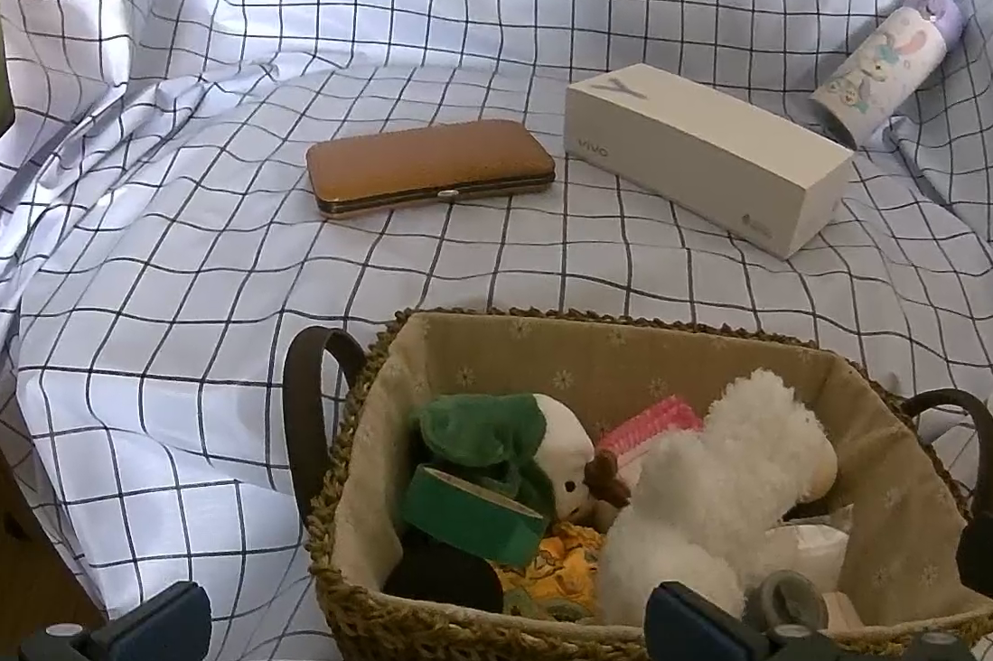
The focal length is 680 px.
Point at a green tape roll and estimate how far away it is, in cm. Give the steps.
Position in the image: (472, 516)
Edges: (405, 490), (538, 546)
Size in pixels = √((538 - 405)² + (546 - 490)²) = 144 px
Physical size ≈ 4.5 cm
Depth = focal length × physical size / size in pixels = 680 × 4.5 / 144 = 21.2 cm
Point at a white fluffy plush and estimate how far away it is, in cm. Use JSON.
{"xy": [707, 494], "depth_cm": 19.4}
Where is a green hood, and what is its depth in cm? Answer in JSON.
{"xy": [517, 440], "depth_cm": 25.3}
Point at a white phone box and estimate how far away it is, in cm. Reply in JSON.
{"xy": [707, 155], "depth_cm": 34.8}
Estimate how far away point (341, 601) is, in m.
0.162
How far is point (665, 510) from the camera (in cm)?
19.6
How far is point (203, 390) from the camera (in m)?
0.309
